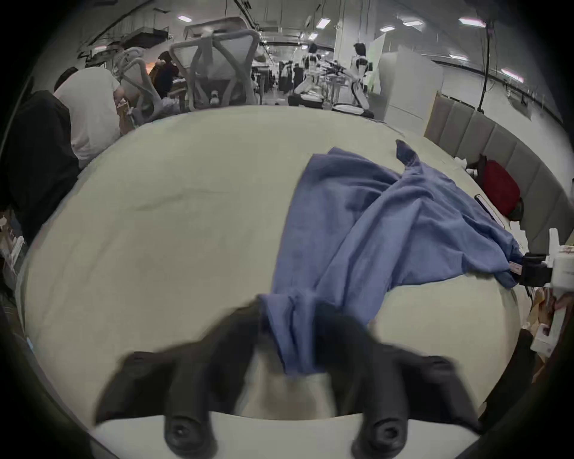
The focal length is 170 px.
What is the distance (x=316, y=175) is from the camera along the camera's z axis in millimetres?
245

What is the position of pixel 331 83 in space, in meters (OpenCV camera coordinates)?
(0.889, -2.962, 2.522)

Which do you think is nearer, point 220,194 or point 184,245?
point 184,245

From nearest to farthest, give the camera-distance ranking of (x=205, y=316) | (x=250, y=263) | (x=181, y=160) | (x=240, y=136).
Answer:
(x=205, y=316)
(x=250, y=263)
(x=181, y=160)
(x=240, y=136)

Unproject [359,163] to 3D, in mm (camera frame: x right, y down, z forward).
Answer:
(120, -112, 255)

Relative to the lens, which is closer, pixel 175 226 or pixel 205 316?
pixel 205 316

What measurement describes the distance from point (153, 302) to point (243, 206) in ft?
0.48

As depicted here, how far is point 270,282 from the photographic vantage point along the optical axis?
142mm

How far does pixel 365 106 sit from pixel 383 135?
2584mm

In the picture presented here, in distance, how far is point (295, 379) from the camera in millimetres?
93

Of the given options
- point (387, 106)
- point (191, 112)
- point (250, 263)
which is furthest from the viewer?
point (387, 106)

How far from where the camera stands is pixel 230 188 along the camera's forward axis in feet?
0.74

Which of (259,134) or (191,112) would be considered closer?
(259,134)

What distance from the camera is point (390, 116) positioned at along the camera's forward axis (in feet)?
7.22

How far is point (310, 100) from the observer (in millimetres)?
2745

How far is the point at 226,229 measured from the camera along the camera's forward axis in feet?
0.58

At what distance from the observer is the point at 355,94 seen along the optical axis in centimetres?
210.7

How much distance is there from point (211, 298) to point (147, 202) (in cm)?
19.6

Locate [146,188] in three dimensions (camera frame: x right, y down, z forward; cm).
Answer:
(-24.7, -7.2, 22.5)

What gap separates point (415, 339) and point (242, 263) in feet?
0.60

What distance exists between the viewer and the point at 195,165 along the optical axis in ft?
0.89

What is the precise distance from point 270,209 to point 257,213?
0.64 inches

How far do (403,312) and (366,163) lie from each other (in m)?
0.23
